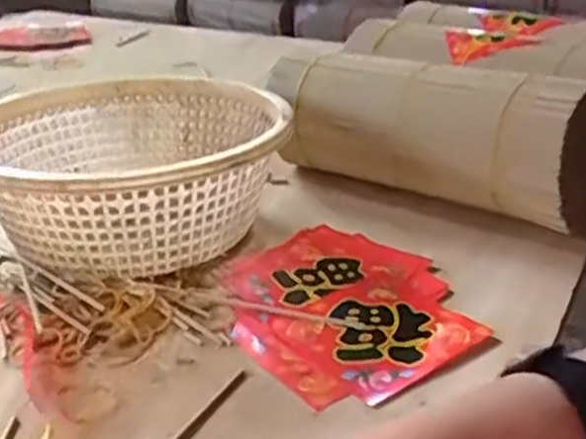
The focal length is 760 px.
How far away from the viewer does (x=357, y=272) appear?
61.0cm

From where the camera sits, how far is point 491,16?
94.0cm

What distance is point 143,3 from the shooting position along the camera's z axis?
7.083ft

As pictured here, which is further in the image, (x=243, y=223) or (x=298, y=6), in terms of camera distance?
(x=298, y=6)

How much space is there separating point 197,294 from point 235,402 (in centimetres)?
12.4

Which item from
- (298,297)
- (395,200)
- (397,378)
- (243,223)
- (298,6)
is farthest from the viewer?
(298,6)

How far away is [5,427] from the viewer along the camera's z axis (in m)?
0.46

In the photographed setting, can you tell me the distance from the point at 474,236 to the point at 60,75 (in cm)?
74.3

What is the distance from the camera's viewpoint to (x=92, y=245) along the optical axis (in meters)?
0.57

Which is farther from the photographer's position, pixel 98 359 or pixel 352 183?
pixel 352 183

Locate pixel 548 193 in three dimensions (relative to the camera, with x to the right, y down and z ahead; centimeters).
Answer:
(20.4, -2.1, 60.4)

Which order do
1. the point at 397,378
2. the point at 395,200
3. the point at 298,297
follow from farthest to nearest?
the point at 395,200
the point at 298,297
the point at 397,378

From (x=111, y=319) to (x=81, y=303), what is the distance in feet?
0.10

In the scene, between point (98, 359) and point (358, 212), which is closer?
point (98, 359)

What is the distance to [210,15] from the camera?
6.887 ft

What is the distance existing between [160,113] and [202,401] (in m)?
0.38

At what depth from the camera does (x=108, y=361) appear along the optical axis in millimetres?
515

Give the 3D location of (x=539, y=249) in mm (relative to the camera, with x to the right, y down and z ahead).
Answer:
(212, 26, 651)

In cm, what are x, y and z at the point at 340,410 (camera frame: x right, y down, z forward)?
(2.9, 11.6, 46.1)

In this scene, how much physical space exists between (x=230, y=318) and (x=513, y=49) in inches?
18.65

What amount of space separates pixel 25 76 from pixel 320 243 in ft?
2.29

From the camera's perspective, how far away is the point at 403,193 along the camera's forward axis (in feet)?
2.38

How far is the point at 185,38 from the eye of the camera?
51.06 inches
